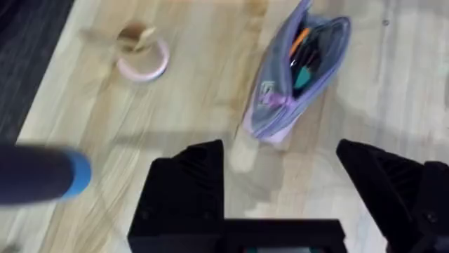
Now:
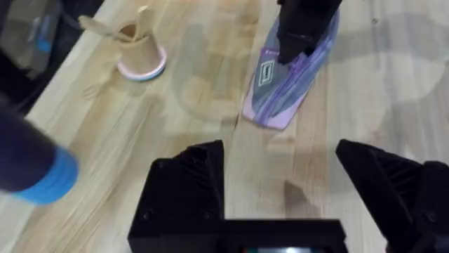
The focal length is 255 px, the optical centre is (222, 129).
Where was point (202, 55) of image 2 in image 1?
[206, 51]
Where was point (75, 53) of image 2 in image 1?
[70, 36]
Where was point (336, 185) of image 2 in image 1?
[313, 197]
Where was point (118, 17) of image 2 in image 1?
out of view
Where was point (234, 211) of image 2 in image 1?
[227, 214]
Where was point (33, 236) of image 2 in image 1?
[58, 229]
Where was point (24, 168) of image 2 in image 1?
[48, 190]
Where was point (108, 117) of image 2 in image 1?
[113, 117]
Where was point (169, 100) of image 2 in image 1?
[172, 102]
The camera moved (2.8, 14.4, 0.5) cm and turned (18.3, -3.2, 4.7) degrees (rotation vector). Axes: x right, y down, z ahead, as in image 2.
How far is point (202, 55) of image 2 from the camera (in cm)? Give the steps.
Match in image 1: (206, 51)
Lens distortion: small
With the camera's turn undone = (206, 51) rotated by (-18.3, 3.2, -4.7) degrees = (218, 136)
Parallax in y = 136 - 55 = 81 px
Pixels from centre = 136 - 129 = 7 px
Depth = (focal length * move down - pixels from centre * move ahead) / parallax = (255 * 14.4 - 7 * 0.5) / 81 = (3672 - 3.5) / 81 = 3668.5 / 81 = 45.3 cm
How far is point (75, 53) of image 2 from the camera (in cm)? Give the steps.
Match in image 1: (70, 36)
Lens distortion: small
With the camera's turn undone = (70, 36) rotated by (-18.3, 3.2, -4.7) degrees = (93, 134)
Parallax in y = 134 - 53 = 81 px
Pixels from centre = 134 - 129 = 5 px
Depth = (focal length * move down - pixels from centre * move ahead) / parallax = (255 * 14.4 - 5 * 0.5) / 81 = (3672 - 2.5) / 81 = 3669.5 / 81 = 45.3 cm
